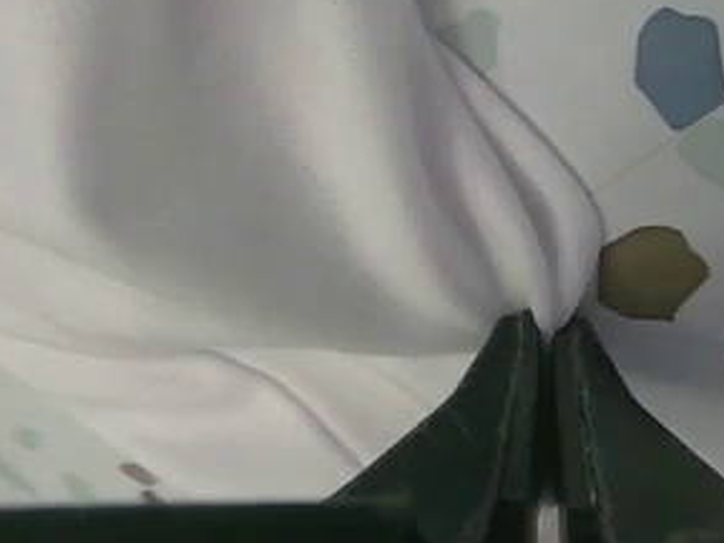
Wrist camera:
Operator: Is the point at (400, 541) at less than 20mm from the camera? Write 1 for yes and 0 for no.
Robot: 0
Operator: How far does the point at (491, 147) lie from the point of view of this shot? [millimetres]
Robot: 133mm
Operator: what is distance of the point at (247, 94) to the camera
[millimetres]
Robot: 130mm
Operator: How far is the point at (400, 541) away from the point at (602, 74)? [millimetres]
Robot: 92mm
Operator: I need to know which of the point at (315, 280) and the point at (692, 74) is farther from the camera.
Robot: the point at (315, 280)
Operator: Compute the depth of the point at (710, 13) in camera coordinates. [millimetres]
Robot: 106mm
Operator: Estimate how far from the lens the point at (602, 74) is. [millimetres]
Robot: 118mm
